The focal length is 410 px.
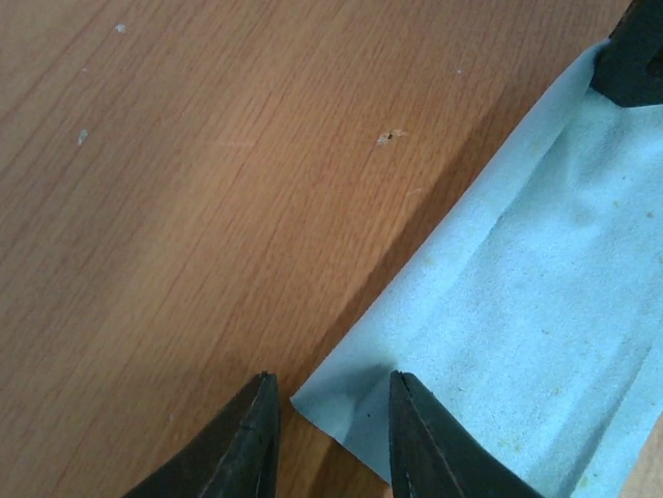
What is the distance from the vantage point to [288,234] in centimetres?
10.7

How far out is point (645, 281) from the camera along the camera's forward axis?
4.19 inches

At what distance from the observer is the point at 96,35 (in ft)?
0.39

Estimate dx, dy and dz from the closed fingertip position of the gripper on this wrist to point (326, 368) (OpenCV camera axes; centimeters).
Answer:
(-0.2, -0.6, 0.4)

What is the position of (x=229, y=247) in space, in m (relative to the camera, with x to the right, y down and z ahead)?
(-0.026, -0.001, 0.106)

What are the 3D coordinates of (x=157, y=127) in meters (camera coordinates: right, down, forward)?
(-0.048, -0.034, 0.113)

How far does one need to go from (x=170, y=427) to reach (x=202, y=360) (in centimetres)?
1.7

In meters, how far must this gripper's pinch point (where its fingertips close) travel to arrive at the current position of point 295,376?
0.01

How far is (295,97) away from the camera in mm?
115

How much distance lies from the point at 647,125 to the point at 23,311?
177mm

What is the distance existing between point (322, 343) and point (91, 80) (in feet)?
0.33

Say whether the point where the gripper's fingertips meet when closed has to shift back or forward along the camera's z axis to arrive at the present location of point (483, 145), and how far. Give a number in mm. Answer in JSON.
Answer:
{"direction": "forward", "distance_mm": 19}

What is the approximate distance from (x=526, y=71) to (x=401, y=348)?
0.293ft

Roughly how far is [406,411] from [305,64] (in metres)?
0.10

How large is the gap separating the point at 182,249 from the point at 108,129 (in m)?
0.04

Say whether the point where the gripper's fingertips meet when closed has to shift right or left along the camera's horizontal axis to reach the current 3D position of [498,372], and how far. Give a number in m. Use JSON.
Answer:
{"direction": "right", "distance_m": 0.041}

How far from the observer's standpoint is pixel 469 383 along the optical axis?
10.0 cm

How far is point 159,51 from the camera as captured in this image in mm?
118

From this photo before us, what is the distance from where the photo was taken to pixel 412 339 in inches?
4.00

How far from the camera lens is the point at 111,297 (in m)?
0.10

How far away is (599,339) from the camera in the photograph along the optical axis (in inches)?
4.06

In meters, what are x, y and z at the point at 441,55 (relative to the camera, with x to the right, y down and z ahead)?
(0.034, -0.058, 0.119)
